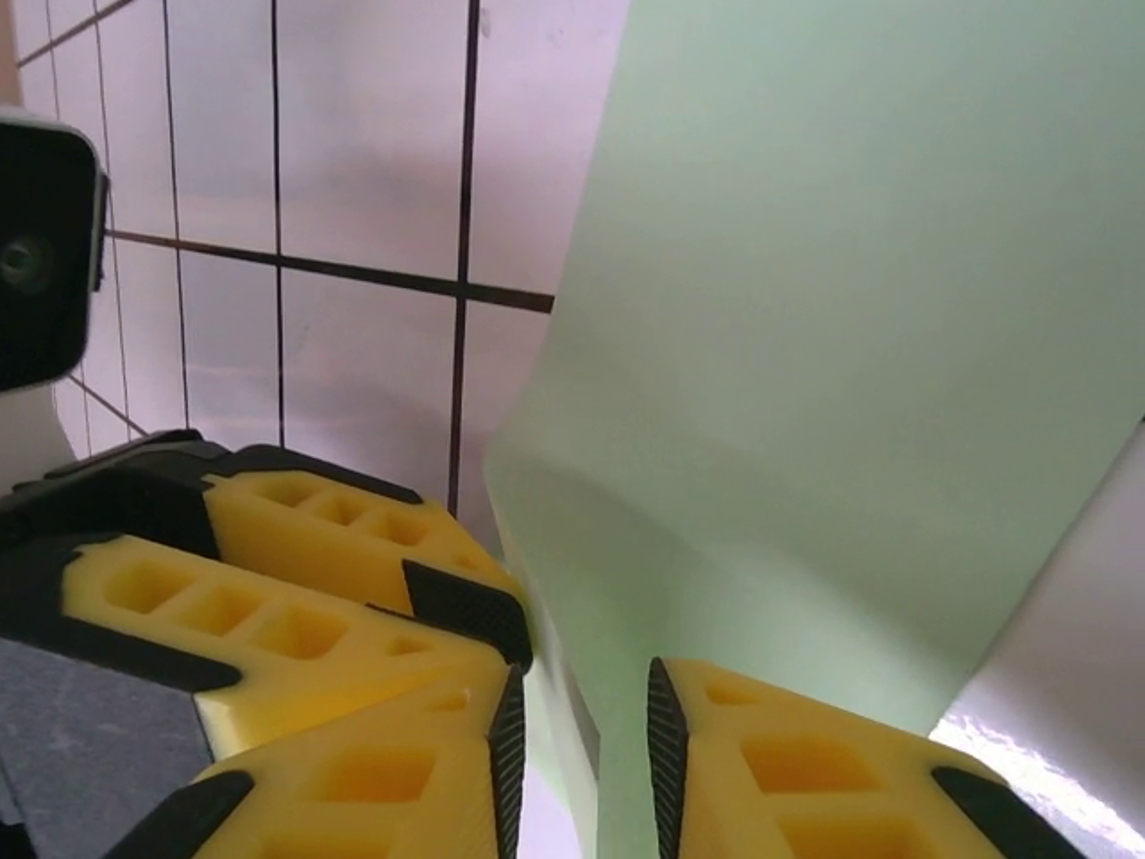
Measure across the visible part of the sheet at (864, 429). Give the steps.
True size ≈ 11.3 cm
Edge pixels: (500, 429), (1133, 429)
Size in pixels = 1133 − 500 = 633 px
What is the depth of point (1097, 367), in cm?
8.2
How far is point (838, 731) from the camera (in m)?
0.070
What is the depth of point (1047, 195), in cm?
8.3
